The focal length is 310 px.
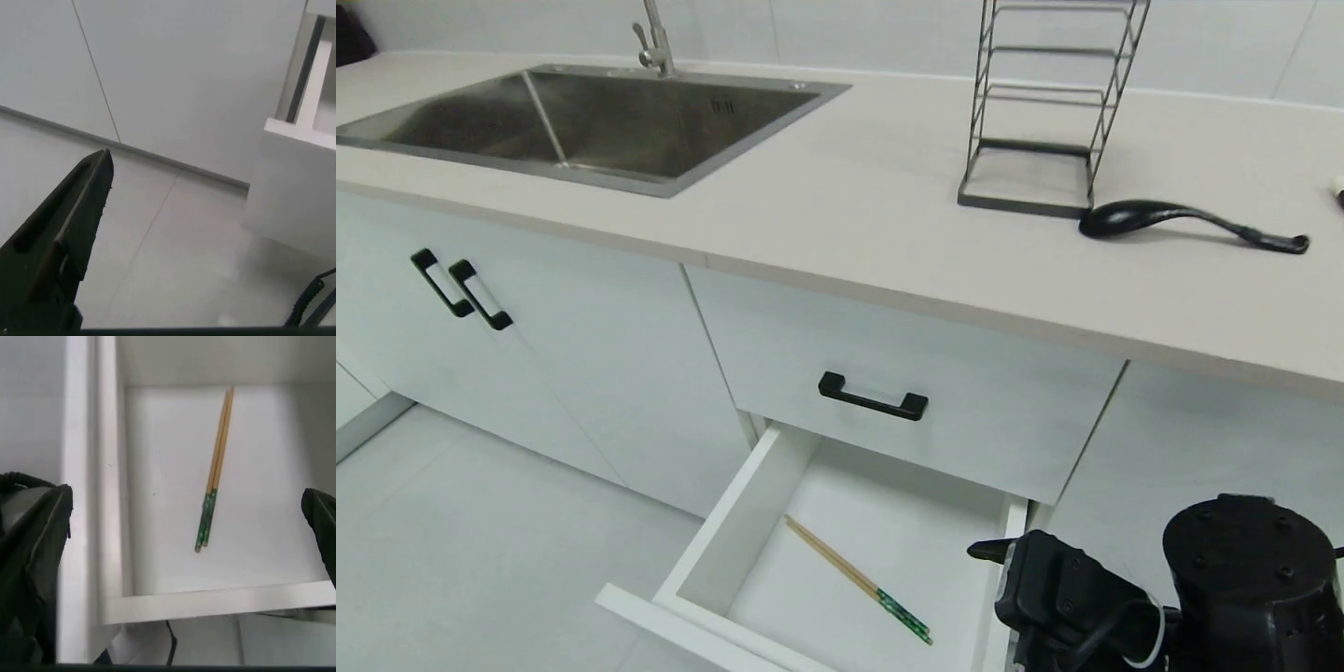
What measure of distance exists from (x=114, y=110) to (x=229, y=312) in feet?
1.709

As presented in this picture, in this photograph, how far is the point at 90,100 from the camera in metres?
0.741

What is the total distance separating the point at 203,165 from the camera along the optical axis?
0.724 m

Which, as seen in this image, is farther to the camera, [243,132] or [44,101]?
[44,101]

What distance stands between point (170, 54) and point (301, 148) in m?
0.330

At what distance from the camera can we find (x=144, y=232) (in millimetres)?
767

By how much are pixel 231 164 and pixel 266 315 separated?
1.086 feet

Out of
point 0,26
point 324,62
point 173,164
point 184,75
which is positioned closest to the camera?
point 324,62

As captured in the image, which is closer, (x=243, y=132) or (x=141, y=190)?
(x=243, y=132)

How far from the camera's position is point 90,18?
1.850 feet

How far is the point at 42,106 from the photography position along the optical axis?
33.99 inches

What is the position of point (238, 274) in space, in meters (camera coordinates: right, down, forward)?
(0.161, 0.245, 0.679)

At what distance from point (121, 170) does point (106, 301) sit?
352 mm

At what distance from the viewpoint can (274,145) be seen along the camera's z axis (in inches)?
12.10

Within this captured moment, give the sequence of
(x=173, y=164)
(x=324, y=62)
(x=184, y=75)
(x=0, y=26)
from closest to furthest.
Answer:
(x=324, y=62)
(x=184, y=75)
(x=0, y=26)
(x=173, y=164)

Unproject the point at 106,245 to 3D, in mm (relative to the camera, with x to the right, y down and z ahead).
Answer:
(-146, 189, 757)

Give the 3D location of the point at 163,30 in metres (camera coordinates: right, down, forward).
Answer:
(-0.006, -0.227, 0.509)

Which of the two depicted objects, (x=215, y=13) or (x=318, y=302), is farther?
(x=318, y=302)

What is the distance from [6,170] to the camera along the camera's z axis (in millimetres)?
924

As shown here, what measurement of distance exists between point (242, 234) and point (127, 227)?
0.943ft

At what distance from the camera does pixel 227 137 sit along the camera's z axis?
0.618 metres

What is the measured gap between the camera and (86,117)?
803 mm

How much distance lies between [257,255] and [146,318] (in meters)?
0.283
